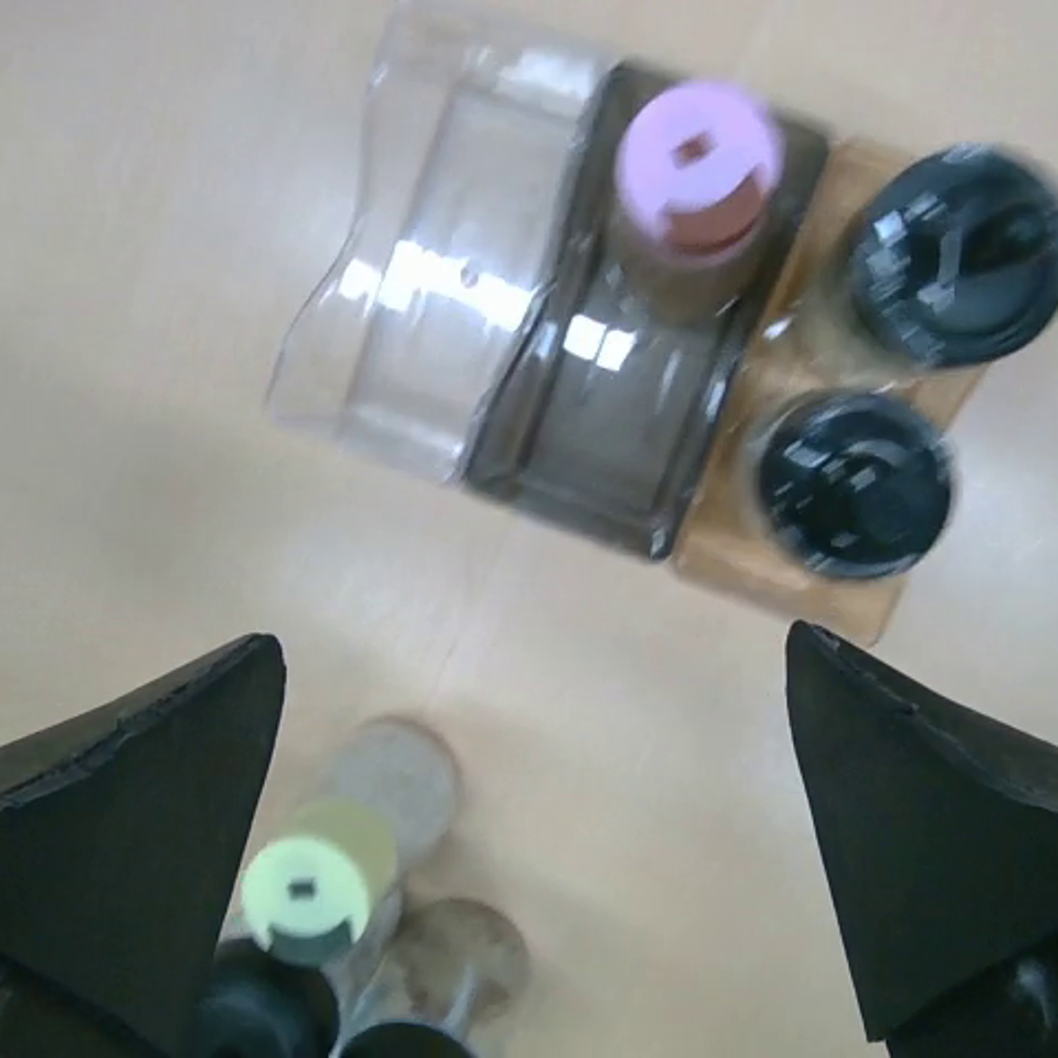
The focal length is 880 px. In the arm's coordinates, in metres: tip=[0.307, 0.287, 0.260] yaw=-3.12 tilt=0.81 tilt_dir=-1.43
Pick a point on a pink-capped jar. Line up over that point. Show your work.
Pink-capped jar: at (697, 177)
Going straight down, the gripper lands at: (619, 544)
Gap right in the picture ~ 0.030 m
Gap up in the picture ~ 0.115 m
Picture right, in the arm's axes = (cos(yaw), sin(yaw)) = (cos(-3.12), sin(-3.12)) = (-1.000, -0.022)
Picture up, in the arm's axes = (-sin(yaw), cos(yaw)) = (0.022, -1.000)
Move = gap right * picture right + gap up * picture up = 0.030 * (-1.000, -0.022) + 0.115 * (0.022, -1.000) = (-0.027, -0.116) m
New position = tip + move = (0.307, 0.287) + (-0.027, -0.116) = (0.280, 0.171) m
Length of the move = sqrt((-0.027)**2 + (-0.116)**2) = 0.119 m
Lined up already (within 0.02 m)? 0.119 >= 0.02, so no
